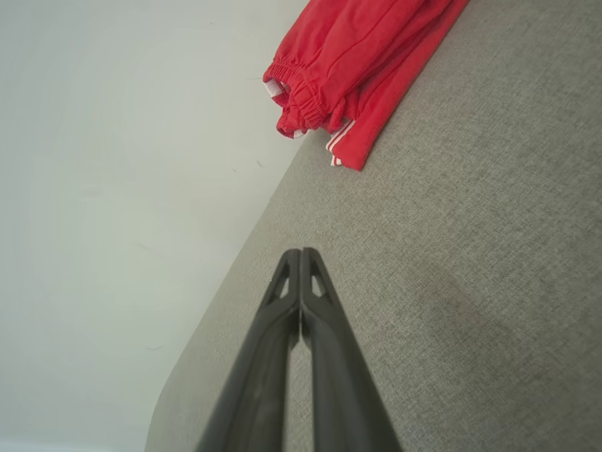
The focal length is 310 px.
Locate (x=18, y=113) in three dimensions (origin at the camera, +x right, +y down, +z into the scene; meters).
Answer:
(-0.410, -0.164, 0.455)

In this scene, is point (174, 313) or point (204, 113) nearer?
point (204, 113)

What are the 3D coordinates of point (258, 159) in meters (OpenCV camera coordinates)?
(-0.075, -0.115, 0.552)

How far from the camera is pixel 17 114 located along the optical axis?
45.5cm

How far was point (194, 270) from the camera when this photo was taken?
0.61m

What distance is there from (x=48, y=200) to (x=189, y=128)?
263mm

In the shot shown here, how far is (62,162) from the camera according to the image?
494 mm

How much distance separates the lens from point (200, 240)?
0.59 meters

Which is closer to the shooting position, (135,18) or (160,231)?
(135,18)

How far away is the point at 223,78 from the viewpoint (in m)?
0.49

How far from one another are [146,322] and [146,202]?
265 millimetres

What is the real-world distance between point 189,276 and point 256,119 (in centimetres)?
32.6

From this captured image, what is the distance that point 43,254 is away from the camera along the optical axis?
54.5 centimetres

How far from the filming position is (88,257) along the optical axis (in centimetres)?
56.1

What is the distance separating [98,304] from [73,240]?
14.0 centimetres

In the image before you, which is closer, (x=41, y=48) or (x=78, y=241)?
(x=41, y=48)

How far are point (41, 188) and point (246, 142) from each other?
338mm

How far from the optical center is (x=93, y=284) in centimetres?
58.3

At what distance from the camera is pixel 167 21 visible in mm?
455

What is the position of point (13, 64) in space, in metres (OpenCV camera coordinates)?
(-0.396, -0.222, 0.430)

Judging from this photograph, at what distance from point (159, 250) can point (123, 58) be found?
1.021ft
